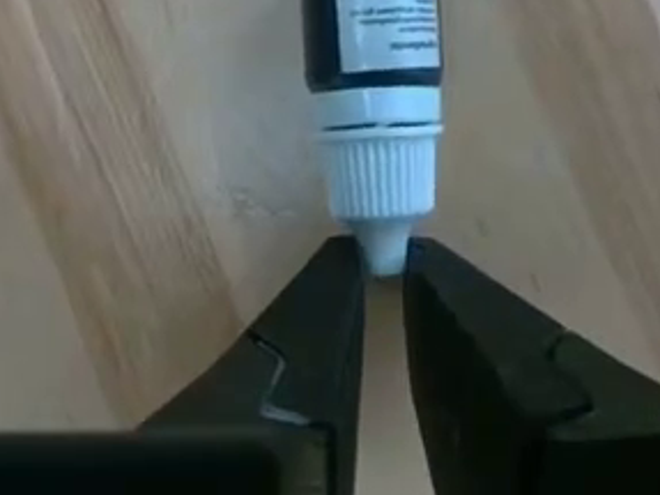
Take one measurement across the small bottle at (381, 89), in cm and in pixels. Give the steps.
True size ≈ 1.6 cm
Endpoints: (313, 93), (437, 86)
Size in pixels = √((437 − 313)² + (93 − 86)²) = 124 px
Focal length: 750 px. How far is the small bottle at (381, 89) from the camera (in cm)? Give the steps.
Depth = focal length × true size / size in pixels = 750 × 1.6 / 124 = 9.7 cm
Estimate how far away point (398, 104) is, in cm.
9.4
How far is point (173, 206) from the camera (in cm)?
11.7
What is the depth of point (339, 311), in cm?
8.0
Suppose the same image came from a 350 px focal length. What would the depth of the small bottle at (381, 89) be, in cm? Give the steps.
Depth = focal length × true size / size in pixels = 350 × 1.6 / 124 = 4.5 cm
